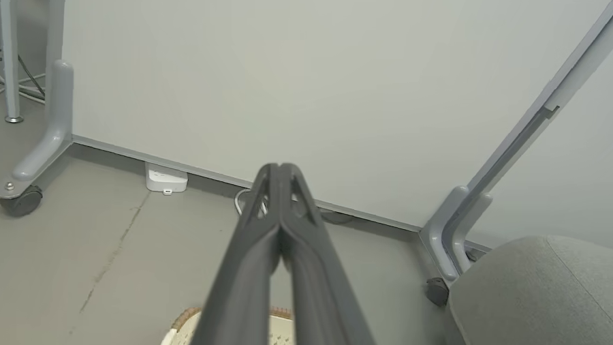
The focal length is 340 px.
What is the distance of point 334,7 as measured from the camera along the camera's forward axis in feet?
1.974

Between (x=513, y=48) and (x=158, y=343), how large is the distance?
86.2 centimetres

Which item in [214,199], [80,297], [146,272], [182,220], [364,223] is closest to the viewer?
[80,297]

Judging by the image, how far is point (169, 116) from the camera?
70.4 cm

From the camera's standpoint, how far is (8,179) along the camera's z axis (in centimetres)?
57.5

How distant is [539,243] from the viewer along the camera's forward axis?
23.85 inches

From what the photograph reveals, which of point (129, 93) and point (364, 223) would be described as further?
point (364, 223)

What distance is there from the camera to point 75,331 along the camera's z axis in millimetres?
500

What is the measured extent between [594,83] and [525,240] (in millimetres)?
414

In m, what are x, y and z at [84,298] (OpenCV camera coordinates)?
(-0.370, 0.212, 0.541)

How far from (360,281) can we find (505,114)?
513 mm

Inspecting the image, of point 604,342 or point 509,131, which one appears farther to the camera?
point 509,131

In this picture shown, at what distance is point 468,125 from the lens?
2.552ft

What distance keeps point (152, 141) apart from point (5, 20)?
16.54 inches

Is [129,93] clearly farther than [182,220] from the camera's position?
No

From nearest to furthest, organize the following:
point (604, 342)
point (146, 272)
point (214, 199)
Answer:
point (604, 342), point (146, 272), point (214, 199)

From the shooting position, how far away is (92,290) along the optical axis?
557 mm

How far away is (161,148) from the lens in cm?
75.2

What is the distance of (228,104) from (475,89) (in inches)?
21.12

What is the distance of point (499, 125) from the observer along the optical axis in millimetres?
785

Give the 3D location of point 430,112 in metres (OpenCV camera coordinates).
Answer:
(0.277, -0.135, 0.750)

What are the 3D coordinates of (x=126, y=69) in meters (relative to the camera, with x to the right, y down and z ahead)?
(-0.364, -0.208, 0.637)

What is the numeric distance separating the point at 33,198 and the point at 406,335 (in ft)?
2.682
